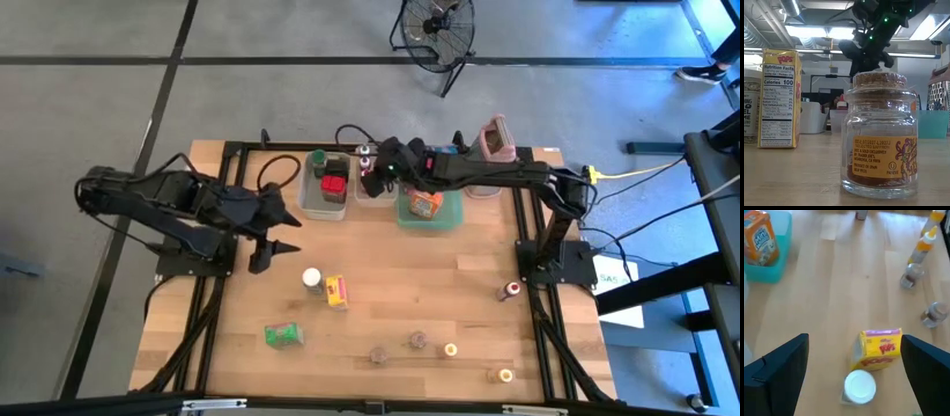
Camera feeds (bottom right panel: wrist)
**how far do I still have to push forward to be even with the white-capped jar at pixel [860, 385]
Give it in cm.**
13 centimetres

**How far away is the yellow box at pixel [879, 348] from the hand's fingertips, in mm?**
188 millimetres

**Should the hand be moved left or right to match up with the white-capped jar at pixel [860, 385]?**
Right

